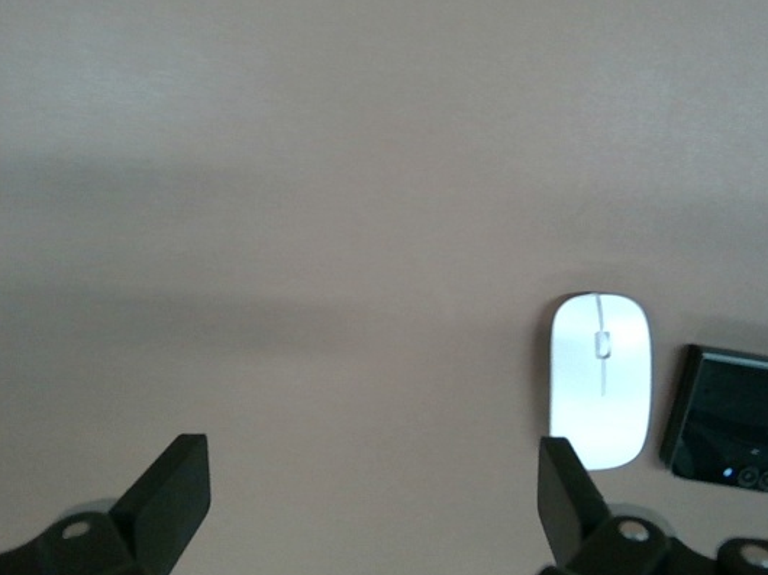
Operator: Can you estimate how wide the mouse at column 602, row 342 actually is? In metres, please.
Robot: approx. 0.057 metres
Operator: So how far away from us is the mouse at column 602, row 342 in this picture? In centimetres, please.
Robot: approx. 32.1 centimetres
